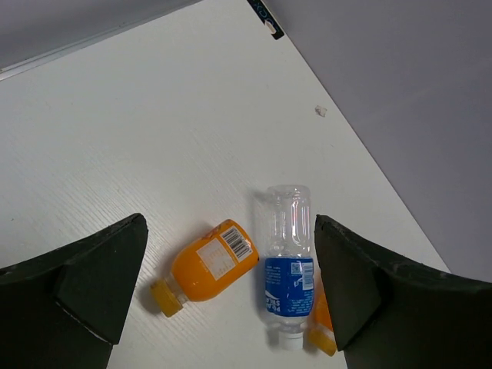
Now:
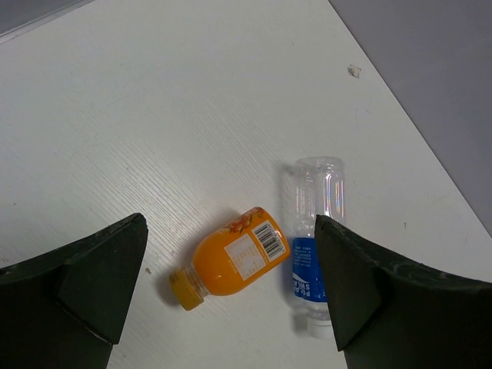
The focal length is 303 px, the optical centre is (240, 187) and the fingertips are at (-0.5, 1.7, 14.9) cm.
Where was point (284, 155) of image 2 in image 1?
[258, 183]
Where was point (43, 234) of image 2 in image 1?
[38, 248]
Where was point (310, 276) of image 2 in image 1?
[280, 293]
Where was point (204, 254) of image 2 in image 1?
[181, 262]
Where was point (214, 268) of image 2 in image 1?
[191, 275]
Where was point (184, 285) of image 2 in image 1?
[164, 292]
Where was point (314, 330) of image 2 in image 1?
[285, 343]
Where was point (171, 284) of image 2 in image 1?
[152, 293]
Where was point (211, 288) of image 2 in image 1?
[189, 295]
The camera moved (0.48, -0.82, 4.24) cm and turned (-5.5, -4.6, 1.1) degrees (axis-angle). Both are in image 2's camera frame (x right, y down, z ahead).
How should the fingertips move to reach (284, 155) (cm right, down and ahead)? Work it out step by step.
Match in image 1: (258, 183)
Lens distortion: small
With the camera's turn undone = (258, 183) rotated by (5.5, 4.6, -1.1) degrees = (282, 153)
Shift in x = 282 − 284 = -2 px, too small to triangulate
Estimated depth ≈ 40.3 cm
Right of the camera = (x − centre x) × depth ÷ focal length = (284 − 240) × 40.3 ÷ 303 = 5.9 cm
Down from the camera = (y − centre y) × depth ÷ focal length = (155 − 187) × 40.3 ÷ 303 = -4.3 cm
From the fingertips = (right, down, depth) − fingertips = (5.9, -4.3, 40.3) − (-0.5, 1.7, 14.9) = (6.4, -6.0, 25.4) cm
Is that point where the fingertips would close? no
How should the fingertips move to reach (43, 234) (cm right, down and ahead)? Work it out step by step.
Match in image 1: (38, 248)
Lens distortion: small
With the camera's turn undone = (38, 248) rotated by (5.5, 4.6, -1.1) degrees = (75, 219)
Shift in x = 75 − 43 = 32 px
Pixels from centre = 75 − 240 = -165 px
Depth = (focal length × move right − pixels from centre × move ahead) ÷ shift = (303 × 0.48 − (-165) × 4.24) ÷ 32 = (145.44 − (-699.6)) ÷ 32 = 845.04 ÷ 32 = 26.4 cm
Right of the camera ≈ -17.4 cm
Down from the camera ≈ 4.1 cm
From the fingertips = (right, down, depth) − fingertips = (-17.4, 4.1, 26.4) − (-0.5, 1.7, 14.9) = (-16.9, 2.4, 11.5) cm
Is that point where the fingertips would close? no
